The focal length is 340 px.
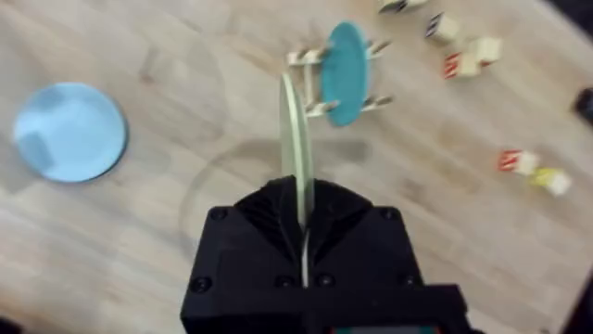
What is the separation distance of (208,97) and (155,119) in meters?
0.071

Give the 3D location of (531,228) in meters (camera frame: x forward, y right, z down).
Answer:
(0.542, 0.369, 0.107)

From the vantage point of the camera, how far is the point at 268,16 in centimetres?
43.8

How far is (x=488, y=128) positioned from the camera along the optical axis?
513mm

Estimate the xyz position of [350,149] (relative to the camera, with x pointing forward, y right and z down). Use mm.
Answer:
(472, 70, -17)

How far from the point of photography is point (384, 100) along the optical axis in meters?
0.431

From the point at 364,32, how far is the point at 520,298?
19.13 inches

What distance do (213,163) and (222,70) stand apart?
0.119 m

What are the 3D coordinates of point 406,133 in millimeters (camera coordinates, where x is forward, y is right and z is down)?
(487, 152, -42)

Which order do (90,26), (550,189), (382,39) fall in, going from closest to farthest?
(90,26)
(382,39)
(550,189)

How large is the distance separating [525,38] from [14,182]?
71.8 cm

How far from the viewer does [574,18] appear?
0.528 m

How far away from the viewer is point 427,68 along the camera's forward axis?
1.597 feet

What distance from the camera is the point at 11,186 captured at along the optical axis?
393 millimetres

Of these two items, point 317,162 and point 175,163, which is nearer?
point 175,163

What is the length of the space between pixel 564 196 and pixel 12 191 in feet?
2.562

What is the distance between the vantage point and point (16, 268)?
39.9 centimetres

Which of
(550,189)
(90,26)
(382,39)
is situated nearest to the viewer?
(90,26)

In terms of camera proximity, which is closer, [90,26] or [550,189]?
[90,26]

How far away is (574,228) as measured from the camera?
22.01 inches

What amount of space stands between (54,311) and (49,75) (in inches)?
11.10

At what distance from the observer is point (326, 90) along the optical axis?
434 mm

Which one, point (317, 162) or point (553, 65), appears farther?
point (553, 65)
